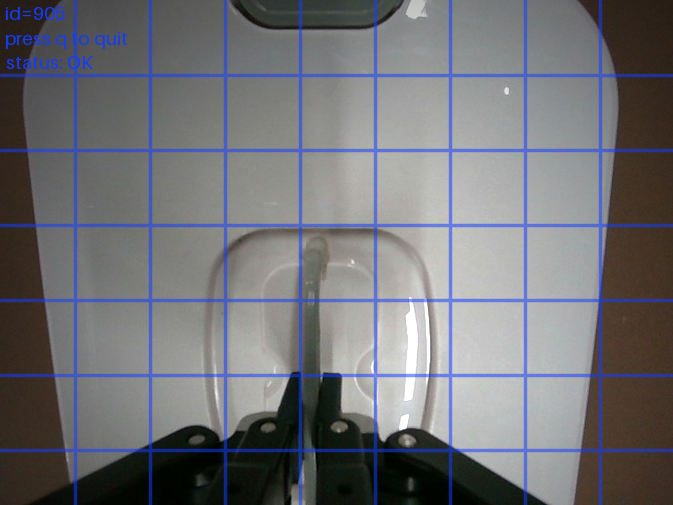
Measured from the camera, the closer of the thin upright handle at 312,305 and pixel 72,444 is the thin upright handle at 312,305.
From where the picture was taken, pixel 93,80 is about 17 centimetres away.
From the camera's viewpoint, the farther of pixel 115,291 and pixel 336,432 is pixel 115,291.
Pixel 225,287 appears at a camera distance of 20 centimetres.
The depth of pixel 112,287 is 19 centimetres.
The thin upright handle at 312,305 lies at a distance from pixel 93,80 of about 14 centimetres.
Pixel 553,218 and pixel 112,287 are 21 centimetres apart.
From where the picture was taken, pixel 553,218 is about 19 centimetres away.
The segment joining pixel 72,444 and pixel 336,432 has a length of 18 centimetres.
